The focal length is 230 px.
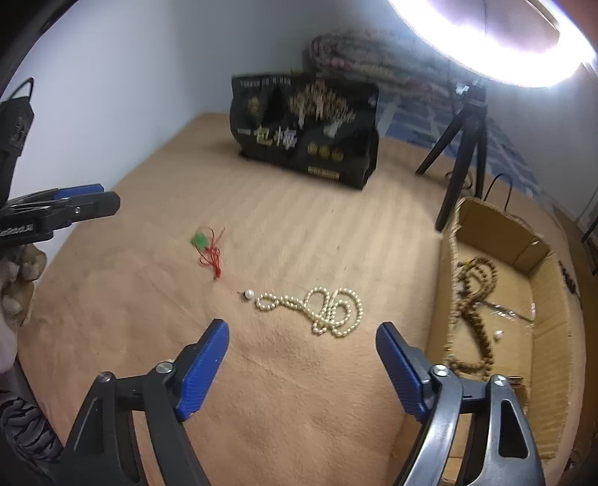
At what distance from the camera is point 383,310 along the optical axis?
0.652ft

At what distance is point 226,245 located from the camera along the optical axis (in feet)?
0.82

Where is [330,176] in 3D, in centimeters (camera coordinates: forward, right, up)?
(30.4, 4.2, 11.6)

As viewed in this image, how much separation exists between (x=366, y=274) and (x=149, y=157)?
52.6cm

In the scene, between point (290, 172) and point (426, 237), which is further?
point (290, 172)

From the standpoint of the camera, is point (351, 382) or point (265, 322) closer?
point (351, 382)

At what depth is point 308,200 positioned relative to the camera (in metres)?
0.29

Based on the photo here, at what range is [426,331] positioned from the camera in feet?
0.60

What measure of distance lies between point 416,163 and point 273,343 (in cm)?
37.5

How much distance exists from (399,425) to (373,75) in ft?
3.64

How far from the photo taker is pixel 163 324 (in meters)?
0.20

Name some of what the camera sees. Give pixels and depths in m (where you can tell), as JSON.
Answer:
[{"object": "red cord", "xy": [202, 241]}, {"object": "black printed bag", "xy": [305, 127], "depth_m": 0.278}, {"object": "long pearl necklace", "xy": [321, 308]}, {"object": "small tripod", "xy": [464, 150], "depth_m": 0.204}, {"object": "cardboard box", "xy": [553, 299]}]

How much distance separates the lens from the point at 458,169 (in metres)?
0.22

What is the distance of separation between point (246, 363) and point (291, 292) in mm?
77

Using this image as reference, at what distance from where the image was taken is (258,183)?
31.7cm

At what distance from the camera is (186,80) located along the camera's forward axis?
1.321 feet

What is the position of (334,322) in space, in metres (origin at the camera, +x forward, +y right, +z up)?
(0.194, 0.029, -0.054)
